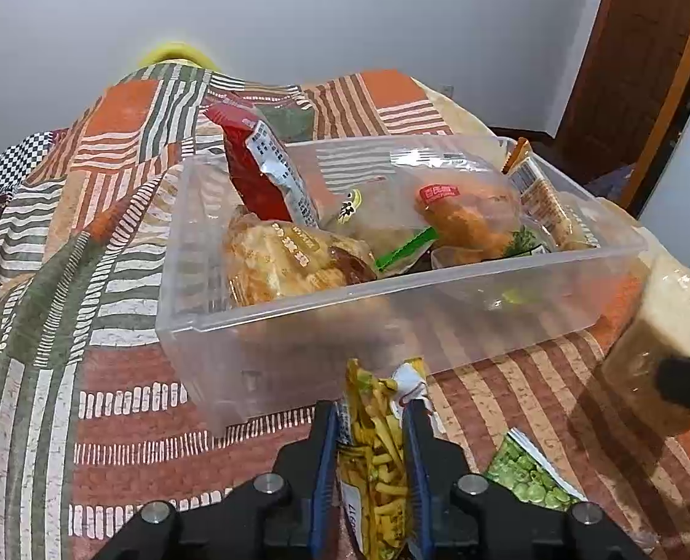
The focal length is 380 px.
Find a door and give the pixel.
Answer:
(644,24)

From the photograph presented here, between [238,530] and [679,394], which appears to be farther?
[679,394]

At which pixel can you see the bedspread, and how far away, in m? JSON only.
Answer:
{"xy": [127, 423], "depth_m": 0.171}

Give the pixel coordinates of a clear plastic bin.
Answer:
(312,337)

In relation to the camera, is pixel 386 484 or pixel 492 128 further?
pixel 492 128

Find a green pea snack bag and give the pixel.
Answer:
(527,473)

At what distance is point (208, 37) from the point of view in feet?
3.859

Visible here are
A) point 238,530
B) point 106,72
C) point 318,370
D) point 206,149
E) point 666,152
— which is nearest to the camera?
point 238,530

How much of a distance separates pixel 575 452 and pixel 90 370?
10.85 inches

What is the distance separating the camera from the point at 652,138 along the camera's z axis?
910mm

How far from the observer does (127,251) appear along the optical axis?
0.279 m

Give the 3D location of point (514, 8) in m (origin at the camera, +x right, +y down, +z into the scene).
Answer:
(0.807, -1.407, 1.409)

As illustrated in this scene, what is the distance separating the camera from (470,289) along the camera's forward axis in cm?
14.7

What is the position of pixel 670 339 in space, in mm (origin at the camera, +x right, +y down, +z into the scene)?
(118, 19, 99)

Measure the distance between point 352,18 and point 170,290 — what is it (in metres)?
1.618

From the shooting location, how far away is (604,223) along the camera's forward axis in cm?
20.4

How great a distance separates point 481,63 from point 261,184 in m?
1.955

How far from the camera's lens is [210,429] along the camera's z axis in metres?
0.162

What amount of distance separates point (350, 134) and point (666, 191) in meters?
1.158

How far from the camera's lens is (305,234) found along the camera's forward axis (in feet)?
0.535

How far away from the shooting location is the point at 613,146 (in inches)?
62.94
